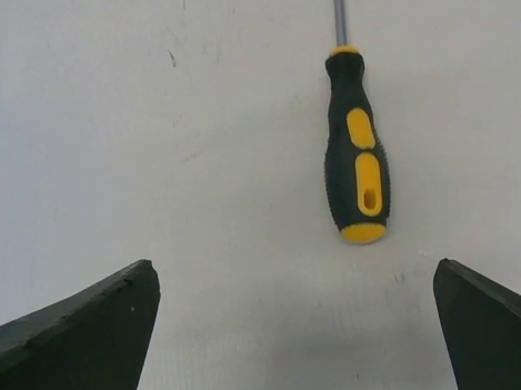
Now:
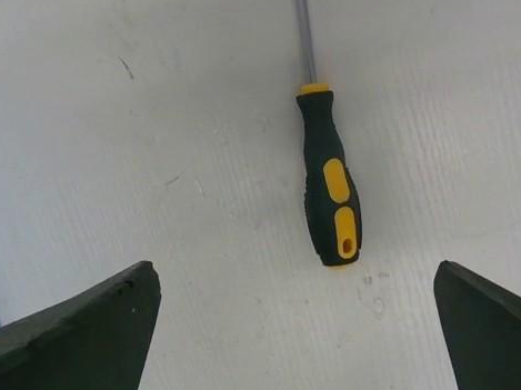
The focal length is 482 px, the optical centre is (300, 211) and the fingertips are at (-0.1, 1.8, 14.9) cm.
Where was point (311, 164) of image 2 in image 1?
[334, 117]
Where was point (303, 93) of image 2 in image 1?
[331, 56]
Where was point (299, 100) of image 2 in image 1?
[327, 65]
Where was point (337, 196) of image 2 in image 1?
[359, 141]
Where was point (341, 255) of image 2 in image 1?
[362, 210]
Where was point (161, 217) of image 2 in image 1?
[171, 194]
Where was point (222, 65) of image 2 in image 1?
[259, 51]
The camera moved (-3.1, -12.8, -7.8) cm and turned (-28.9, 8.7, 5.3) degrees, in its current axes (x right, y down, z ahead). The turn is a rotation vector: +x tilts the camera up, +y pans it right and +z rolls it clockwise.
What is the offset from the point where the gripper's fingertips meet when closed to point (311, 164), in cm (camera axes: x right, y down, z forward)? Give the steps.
Match in image 1: (334, 117)
Lens distortion: small
Without the rotation = (334, 117) rotated by (28.9, -8.7, -5.3) degrees = (233, -193)
Parallax in y = -193 - 164 = -357 px
Pixels from centre = -193 - 211 = -404 px
Depth = (focal length * move down - pixels from centre * move ahead) / parallax = (482 * (-12.8) - (-404) * (-7.8)) / (-357) = (-6169.6 - 3151.2) / (-357) = -9320.8 / (-357) = 26.1 cm
Right of the camera = (x - centre x) * depth / focal length = (311 - 300) * 26.1 / 482 = 0.6 cm
Down from the camera = (y - centre y) * depth / focal length = (164 - 211) * 26.1 / 482 = -2.5 cm
From the fingertips = (right, down, depth) - fingertips = (0.6, -2.5, 26.1) - (-0.1, 1.8, 14.9) = (0.7, -4.3, 11.2) cm
Between the fingers? no
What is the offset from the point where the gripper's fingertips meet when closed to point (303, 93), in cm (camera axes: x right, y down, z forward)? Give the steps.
Match in image 1: (331, 56)
Lens distortion: small
Without the rotation = (331, 56) rotated by (28.9, -8.7, -5.3) degrees = (219, -302)
Parallax in y = -302 - 93 = -395 px
Pixels from centre = -302 - 211 = -513 px
Depth = (focal length * move down - pixels from centre * move ahead) / parallax = (482 * (-12.8) - (-513) * (-7.8)) / (-395) = (-6169.6 - 4001.4) / (-395) = -10171 / (-395) = 25.7 cm
Right of the camera = (x - centre x) * depth / focal length = (303 - 300) * 25.7 / 482 = 0.2 cm
Down from the camera = (y - centre y) * depth / focal length = (93 - 211) * 25.7 / 482 = -6.3 cm
From the fingertips = (right, down, depth) - fingertips = (0.2, -6.3, 25.7) - (-0.1, 1.8, 14.9) = (0.3, -8.1, 10.8) cm
Between the fingers? no
